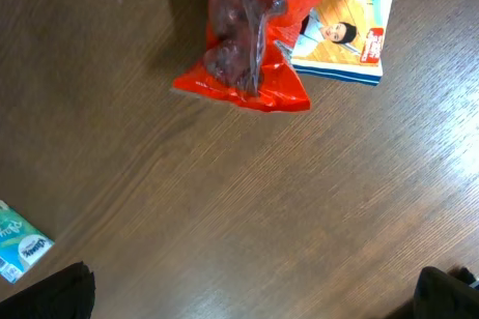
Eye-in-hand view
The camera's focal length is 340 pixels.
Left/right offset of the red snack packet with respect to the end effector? 0.3 inches left.
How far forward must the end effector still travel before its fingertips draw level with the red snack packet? 6.5 inches.
